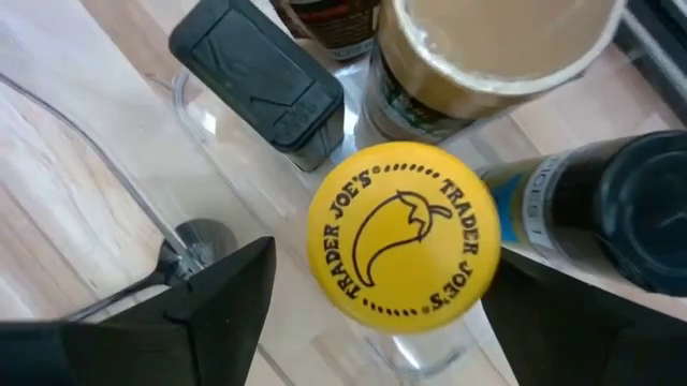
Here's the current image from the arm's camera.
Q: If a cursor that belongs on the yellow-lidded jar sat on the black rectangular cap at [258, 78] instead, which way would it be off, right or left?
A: left
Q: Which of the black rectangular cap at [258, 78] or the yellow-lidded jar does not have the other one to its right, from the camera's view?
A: the yellow-lidded jar
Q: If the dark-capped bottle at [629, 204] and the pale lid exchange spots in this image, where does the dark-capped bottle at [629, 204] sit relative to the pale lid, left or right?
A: left
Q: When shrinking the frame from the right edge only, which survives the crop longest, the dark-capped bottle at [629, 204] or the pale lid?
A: the pale lid
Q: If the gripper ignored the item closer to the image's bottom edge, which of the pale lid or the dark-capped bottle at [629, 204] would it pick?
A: the pale lid
